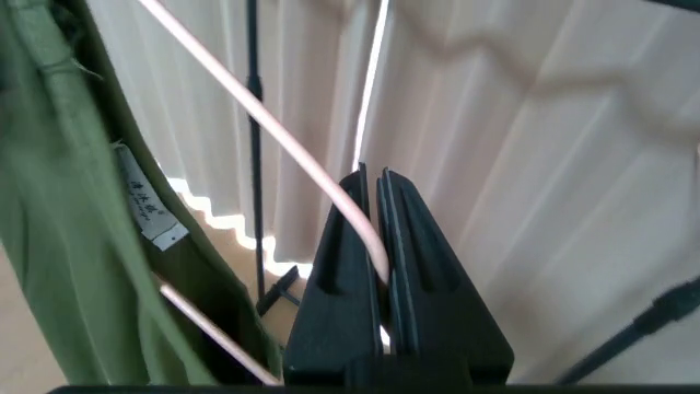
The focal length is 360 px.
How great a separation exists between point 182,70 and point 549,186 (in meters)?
0.908

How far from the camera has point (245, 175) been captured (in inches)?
43.79

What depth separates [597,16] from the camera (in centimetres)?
49.3

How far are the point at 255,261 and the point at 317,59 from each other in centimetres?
85.4

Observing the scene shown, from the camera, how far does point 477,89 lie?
62.8cm

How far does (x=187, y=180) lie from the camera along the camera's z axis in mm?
1292

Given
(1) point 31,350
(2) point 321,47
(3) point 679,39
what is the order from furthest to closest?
(1) point 31,350 > (2) point 321,47 > (3) point 679,39

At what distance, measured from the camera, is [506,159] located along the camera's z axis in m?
0.685

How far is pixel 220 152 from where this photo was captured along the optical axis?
1.096m

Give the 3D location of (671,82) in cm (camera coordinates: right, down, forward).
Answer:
(45.9, -16.4, 50.0)

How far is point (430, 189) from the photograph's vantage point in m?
0.811

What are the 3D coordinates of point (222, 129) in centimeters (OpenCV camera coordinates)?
(-36.1, -19.5, 101.8)

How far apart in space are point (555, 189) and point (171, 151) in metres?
1.141

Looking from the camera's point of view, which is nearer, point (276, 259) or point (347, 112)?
point (347, 112)

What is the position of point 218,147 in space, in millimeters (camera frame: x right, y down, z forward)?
(-397, -154, 1081)

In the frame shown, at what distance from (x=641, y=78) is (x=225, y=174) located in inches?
41.56

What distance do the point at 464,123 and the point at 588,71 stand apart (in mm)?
210

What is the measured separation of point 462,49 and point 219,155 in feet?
2.610

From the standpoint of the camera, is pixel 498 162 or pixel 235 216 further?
pixel 235 216

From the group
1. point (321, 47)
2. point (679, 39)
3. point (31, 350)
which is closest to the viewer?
point (679, 39)

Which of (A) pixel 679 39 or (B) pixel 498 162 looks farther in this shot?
(B) pixel 498 162

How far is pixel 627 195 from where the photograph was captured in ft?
2.036

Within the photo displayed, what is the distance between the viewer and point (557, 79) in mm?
559
